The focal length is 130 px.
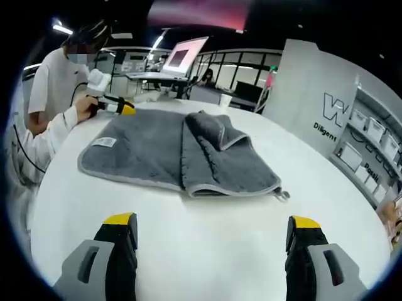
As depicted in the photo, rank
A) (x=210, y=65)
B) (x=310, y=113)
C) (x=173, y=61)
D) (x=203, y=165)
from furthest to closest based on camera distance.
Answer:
(x=210, y=65) → (x=310, y=113) → (x=173, y=61) → (x=203, y=165)

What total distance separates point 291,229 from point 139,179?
0.183 metres

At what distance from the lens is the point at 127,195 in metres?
0.140

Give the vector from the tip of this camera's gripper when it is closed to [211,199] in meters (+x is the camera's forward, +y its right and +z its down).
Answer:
(0.050, -0.007, 0.005)

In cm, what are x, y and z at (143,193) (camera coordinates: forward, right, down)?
(15.2, -8.3, 4.9)

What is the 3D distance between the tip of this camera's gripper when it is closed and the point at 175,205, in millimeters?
58

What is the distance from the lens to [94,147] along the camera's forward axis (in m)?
0.182

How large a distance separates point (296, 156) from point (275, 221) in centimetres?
37.3

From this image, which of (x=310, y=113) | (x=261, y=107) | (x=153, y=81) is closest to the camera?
(x=153, y=81)

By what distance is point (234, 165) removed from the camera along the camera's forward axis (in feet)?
0.726

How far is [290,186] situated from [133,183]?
30.5 centimetres

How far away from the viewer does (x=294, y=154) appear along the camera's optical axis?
0.444 metres

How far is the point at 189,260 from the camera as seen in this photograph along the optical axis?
0.325 ft

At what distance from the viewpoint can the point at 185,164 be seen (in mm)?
202

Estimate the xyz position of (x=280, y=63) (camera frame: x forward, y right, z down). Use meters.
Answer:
(2.019, 1.557, -1.984)

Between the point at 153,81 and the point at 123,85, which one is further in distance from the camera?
the point at 123,85

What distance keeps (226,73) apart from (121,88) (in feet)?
11.864

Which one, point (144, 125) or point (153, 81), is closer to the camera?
point (144, 125)

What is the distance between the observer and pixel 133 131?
0.872ft

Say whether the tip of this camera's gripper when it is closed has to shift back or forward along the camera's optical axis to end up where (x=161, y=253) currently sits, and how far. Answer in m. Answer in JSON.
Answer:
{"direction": "back", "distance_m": 0.030}

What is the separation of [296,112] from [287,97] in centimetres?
36.6

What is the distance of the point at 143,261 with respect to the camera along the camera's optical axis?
8.4 cm

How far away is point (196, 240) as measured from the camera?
12.1 centimetres

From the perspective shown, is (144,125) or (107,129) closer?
(107,129)

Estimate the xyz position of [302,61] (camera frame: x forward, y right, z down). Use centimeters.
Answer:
(164.7, 189.4, -190.3)

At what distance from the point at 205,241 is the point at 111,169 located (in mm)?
161

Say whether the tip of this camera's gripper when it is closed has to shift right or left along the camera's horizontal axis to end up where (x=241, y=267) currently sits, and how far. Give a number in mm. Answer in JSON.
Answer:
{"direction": "right", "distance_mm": 23}
